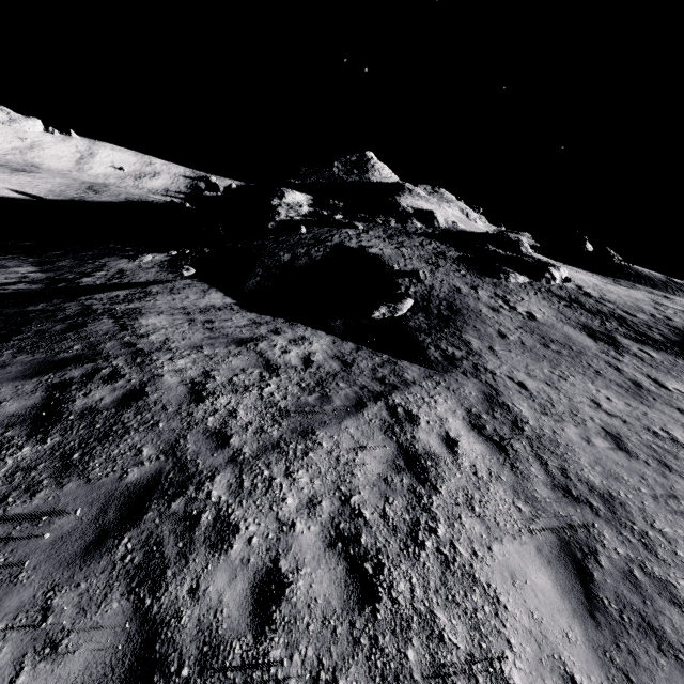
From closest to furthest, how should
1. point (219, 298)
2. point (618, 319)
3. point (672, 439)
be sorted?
1. point (672, 439)
2. point (219, 298)
3. point (618, 319)

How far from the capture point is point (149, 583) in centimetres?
346

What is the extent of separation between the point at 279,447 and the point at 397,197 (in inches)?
1396

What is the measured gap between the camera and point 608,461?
6.76 metres

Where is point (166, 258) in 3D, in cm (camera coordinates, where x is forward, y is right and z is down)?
(1923, -989, -472)

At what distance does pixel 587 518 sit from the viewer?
5426 millimetres

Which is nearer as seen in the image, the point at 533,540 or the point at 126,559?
the point at 126,559

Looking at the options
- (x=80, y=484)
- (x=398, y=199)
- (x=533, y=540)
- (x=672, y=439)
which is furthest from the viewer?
(x=398, y=199)

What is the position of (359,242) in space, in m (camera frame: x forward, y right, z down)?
(24.50, 1.26, -7.16)

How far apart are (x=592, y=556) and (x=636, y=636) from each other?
3.13 ft

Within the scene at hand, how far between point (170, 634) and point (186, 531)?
97 cm

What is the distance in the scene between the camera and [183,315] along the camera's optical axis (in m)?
11.1

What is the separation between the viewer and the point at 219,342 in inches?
356

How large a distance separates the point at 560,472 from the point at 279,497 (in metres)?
5.16

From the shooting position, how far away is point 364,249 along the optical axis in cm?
2270

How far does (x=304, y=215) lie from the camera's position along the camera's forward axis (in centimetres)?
3095

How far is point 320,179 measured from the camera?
1781 inches

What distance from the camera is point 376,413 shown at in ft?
22.3

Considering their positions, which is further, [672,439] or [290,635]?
[672,439]

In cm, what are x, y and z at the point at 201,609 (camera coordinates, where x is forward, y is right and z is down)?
(334, -137, 262)

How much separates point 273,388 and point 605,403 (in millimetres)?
8813

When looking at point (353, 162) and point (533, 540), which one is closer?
point (533, 540)

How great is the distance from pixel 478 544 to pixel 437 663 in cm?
165
